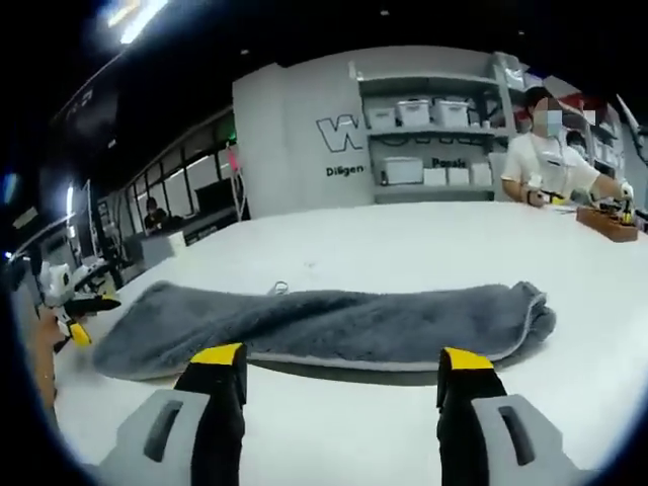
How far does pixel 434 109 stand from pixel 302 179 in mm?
1775

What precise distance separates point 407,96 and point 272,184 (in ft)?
6.53

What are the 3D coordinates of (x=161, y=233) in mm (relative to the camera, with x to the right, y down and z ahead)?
(-2049, -222, 1902)

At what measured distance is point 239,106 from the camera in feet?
7.09

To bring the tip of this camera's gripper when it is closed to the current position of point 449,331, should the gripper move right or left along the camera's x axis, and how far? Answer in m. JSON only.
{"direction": "right", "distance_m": 0.102}

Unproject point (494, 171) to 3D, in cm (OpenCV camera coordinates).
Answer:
(106.8, -54.2, 107.4)

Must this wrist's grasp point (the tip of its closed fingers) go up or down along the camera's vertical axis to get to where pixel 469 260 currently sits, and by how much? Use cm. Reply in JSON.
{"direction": "up", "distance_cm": 3.9}

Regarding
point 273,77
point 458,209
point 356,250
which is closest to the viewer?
point 356,250

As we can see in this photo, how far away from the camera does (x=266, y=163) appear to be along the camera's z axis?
2.44 metres

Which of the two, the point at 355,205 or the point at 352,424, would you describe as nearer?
the point at 352,424

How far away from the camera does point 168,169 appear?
11.329 ft

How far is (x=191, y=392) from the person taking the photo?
0.06 meters

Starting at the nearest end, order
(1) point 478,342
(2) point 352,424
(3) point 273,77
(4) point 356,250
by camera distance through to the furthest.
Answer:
(2) point 352,424 → (1) point 478,342 → (4) point 356,250 → (3) point 273,77

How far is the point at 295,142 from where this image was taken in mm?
2418

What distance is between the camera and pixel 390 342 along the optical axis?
7.41 inches

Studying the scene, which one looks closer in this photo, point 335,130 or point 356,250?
point 356,250

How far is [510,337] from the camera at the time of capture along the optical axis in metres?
0.14

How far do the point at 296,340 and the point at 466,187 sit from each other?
219.9cm

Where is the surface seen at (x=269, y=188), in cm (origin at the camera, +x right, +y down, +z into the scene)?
(-83.6, -80.6, 255.5)

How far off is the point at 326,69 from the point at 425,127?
1.56 meters

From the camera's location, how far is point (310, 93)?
7.019ft

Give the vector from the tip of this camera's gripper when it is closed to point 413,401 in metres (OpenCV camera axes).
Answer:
(0.054, 0.070, 0.012)

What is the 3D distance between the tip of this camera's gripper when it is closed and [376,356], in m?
0.07

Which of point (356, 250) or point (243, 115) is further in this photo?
point (243, 115)

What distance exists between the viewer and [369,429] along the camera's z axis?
123mm

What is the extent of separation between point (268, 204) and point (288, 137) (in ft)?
2.95

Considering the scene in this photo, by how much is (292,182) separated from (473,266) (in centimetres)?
248.7
